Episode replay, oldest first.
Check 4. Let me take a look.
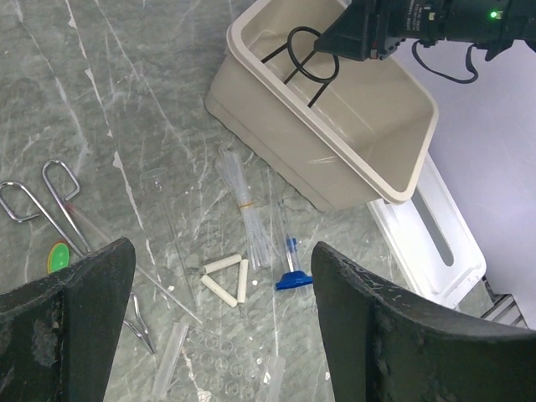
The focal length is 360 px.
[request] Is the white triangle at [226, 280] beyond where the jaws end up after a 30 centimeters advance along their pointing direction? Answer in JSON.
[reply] {"value": false}
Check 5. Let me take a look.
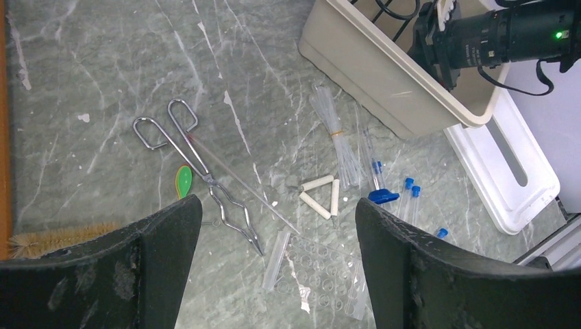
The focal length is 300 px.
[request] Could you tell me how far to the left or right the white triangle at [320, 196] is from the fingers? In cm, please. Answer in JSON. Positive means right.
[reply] {"right_cm": 5.1}
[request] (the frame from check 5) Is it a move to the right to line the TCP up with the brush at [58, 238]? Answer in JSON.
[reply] {"value": false}
